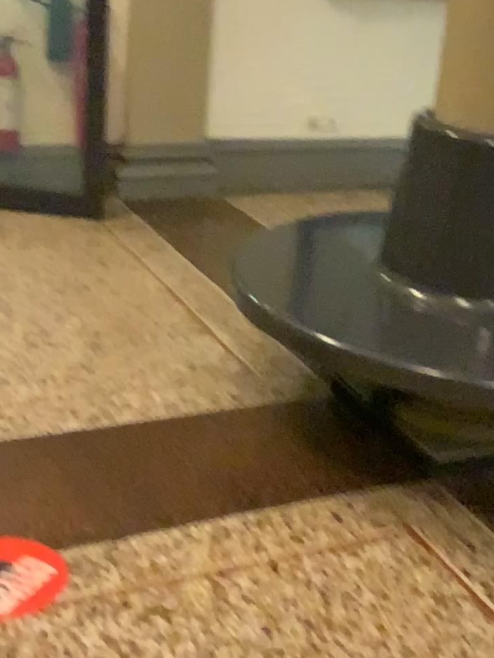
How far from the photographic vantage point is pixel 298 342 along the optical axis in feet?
8.45

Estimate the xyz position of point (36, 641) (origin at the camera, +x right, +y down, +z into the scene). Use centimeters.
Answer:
(-40, 59, 213)

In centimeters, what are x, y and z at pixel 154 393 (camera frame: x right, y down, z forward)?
(-26, 18, 317)

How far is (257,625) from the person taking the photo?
2.21 m

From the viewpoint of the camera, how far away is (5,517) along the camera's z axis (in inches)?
99.4

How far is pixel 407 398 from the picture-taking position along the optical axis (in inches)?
118

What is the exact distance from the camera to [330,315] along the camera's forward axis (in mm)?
2633

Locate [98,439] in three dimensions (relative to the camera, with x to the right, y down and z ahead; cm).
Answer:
(-39, 29, 290)

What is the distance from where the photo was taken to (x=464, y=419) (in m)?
2.93

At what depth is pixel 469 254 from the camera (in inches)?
106

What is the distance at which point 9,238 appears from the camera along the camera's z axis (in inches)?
174

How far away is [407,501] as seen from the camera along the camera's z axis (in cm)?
270
